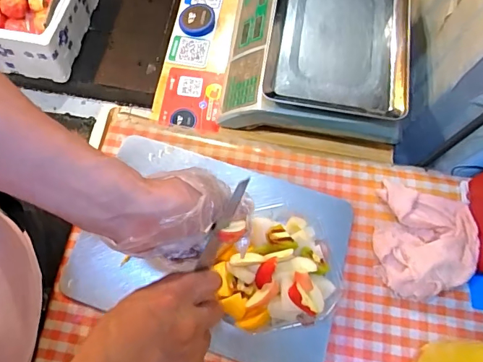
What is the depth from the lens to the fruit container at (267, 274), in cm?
52.8
